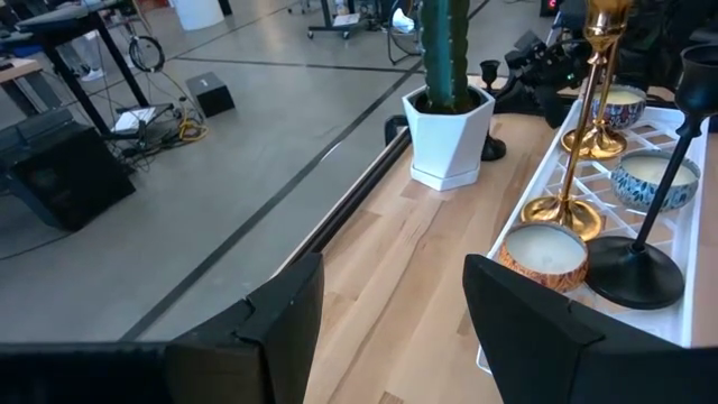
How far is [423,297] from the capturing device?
468 millimetres

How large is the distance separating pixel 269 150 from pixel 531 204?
2.292 metres

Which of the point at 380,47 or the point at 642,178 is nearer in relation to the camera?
the point at 642,178

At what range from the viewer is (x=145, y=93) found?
10.990 ft

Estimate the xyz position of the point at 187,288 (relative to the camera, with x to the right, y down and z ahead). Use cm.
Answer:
(-81.2, 38.7, 168.4)

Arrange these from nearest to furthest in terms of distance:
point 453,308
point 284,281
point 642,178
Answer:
1. point 284,281
2. point 642,178
3. point 453,308

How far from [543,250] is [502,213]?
29.1cm

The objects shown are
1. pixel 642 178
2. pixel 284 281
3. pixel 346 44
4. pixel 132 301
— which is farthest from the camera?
pixel 346 44

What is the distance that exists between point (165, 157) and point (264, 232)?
52.66 inches

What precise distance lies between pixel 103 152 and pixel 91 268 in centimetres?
70.9

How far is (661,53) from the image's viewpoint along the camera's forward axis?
61.8cm

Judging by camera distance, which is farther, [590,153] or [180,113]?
[180,113]

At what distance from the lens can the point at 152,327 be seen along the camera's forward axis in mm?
1558

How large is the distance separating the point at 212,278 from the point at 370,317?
1.443 meters

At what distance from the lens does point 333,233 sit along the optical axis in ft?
1.905

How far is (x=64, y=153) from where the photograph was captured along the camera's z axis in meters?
2.004

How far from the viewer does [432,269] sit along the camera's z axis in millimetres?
498

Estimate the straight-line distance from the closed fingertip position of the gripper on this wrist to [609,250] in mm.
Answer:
251

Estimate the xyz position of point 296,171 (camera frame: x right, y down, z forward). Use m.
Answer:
(-0.401, -0.213, 2.228)

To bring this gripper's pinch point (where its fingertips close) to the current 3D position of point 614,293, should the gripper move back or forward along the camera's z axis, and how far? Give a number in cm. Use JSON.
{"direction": "forward", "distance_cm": 15.0}

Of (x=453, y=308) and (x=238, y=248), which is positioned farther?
(x=238, y=248)

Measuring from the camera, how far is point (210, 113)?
116.28 inches

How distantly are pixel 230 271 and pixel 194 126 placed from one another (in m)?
1.615

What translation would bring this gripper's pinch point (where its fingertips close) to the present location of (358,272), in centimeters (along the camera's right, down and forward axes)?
(-1.6, 7.5, 40.8)

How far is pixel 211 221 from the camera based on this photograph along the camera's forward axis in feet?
6.606

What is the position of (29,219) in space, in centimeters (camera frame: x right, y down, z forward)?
(-217.7, 8.8, 235.5)

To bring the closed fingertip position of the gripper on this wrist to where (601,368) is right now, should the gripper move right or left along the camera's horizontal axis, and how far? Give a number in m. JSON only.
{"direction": "right", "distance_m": 0.026}
